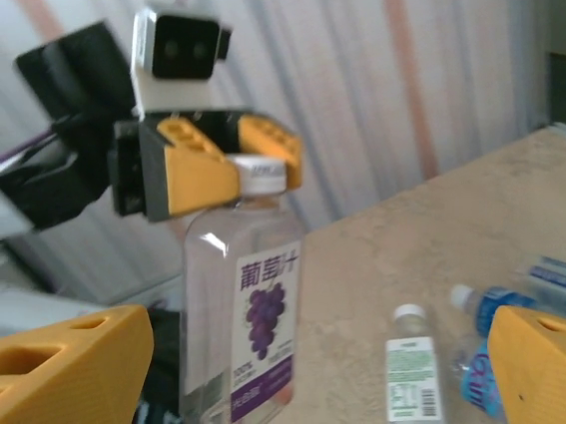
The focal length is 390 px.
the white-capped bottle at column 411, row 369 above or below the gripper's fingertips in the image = below
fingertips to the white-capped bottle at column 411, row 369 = right by 101 millimetres; down by 305 millimetres; forward by 224 millimetres
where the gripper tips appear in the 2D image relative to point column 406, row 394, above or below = above
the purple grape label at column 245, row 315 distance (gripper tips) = 128 millimetres
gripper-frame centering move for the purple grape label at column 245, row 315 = left by 40 millimetres; down by 86 millimetres
